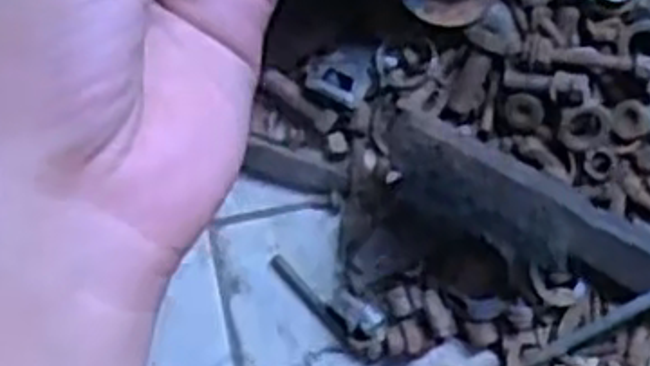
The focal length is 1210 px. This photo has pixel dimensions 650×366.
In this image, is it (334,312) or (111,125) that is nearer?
(111,125)

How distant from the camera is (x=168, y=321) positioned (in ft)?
2.641

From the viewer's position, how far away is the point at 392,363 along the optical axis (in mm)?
781

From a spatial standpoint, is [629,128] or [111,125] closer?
[111,125]

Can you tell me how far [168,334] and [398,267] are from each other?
15.9 cm

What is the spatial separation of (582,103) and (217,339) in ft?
0.925

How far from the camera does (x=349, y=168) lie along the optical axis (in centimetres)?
78.0

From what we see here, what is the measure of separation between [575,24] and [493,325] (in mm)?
197

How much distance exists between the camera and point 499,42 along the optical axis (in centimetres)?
74.6

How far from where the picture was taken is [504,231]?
2.319 feet

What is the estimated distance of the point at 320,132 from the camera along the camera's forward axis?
773 millimetres

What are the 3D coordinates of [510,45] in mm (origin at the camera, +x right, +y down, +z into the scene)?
(115, -85, 747)

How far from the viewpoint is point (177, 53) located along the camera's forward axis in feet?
1.022

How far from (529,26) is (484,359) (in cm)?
21.4

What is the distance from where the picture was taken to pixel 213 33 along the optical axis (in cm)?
32.1

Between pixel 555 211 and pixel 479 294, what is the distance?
80 millimetres

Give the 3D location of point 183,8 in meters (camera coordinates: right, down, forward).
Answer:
(-0.036, -0.045, 0.319)

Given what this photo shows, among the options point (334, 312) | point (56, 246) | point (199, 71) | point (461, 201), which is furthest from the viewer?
point (334, 312)

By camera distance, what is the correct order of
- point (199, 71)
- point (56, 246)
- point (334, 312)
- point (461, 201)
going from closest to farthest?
point (56, 246) < point (199, 71) < point (461, 201) < point (334, 312)

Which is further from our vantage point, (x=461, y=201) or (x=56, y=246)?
(x=461, y=201)

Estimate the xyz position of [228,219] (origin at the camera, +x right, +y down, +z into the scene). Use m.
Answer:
(-0.062, 0.023, 0.794)

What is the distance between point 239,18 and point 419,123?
401 mm

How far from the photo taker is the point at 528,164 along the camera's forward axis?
741mm
